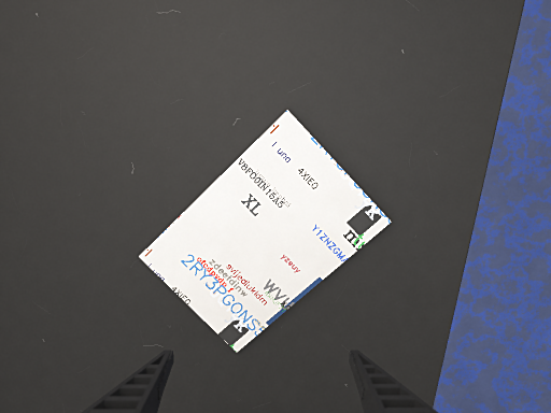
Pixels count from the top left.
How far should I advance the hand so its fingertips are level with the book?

25.0 centimeters

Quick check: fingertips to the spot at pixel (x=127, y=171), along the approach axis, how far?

28.0 centimeters

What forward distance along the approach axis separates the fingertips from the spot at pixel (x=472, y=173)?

24.3 centimeters

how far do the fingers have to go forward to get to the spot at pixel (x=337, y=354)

24.3 centimeters

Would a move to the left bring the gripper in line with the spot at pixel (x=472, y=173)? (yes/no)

no

